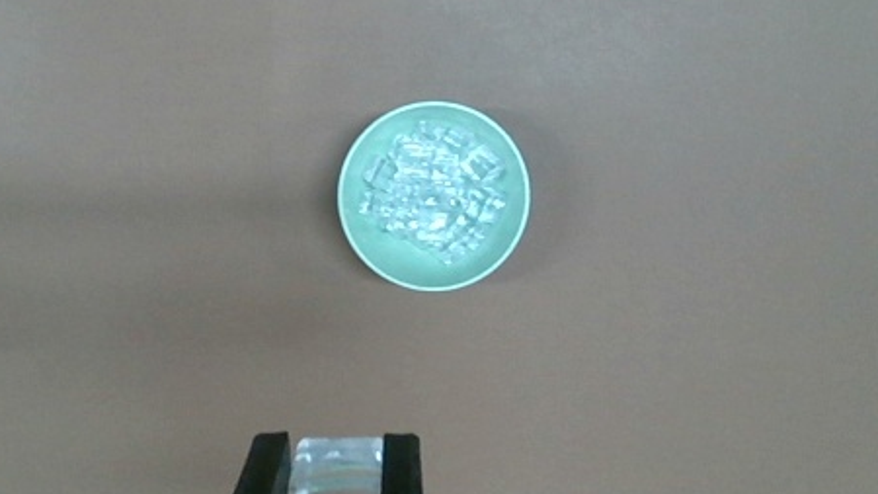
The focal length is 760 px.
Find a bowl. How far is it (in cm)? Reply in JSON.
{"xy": [395, 256], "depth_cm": 56.4}
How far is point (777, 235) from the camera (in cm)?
58.0
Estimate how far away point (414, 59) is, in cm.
57.1
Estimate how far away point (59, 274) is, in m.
0.602
